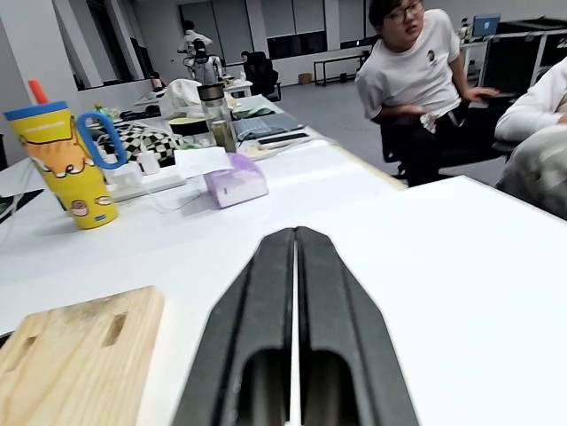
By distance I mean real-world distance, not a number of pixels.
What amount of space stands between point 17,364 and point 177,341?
4.97 inches

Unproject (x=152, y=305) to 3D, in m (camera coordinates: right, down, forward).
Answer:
(-0.131, 0.077, 0.258)

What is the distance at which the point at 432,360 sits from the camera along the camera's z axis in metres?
0.197

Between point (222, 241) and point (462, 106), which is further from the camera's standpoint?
point (462, 106)

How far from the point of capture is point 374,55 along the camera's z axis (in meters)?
1.189

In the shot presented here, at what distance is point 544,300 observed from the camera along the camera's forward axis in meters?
0.226

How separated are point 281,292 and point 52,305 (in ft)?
1.244

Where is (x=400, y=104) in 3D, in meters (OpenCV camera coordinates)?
(0.505, -0.549, 1.231)

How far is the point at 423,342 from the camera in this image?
0.211 m

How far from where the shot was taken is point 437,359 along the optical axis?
0.198 m

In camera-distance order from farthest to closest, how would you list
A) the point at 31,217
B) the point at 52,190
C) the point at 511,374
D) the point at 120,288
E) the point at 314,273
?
the point at 31,217 → the point at 52,190 → the point at 120,288 → the point at 511,374 → the point at 314,273

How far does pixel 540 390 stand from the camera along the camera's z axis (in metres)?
0.169

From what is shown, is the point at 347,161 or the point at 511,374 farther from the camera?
the point at 347,161

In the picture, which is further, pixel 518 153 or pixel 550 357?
pixel 518 153

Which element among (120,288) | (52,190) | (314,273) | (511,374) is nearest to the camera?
(314,273)

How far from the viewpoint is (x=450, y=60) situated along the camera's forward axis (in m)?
1.168

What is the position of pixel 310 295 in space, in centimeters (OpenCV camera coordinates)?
(0.5, 1.6, 6.3)

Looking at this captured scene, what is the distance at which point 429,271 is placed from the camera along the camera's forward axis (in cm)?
27.4

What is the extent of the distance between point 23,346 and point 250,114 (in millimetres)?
1172

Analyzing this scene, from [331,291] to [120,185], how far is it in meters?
0.594

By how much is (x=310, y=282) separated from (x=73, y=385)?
233 millimetres

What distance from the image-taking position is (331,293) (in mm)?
64

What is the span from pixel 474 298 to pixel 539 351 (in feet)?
0.185
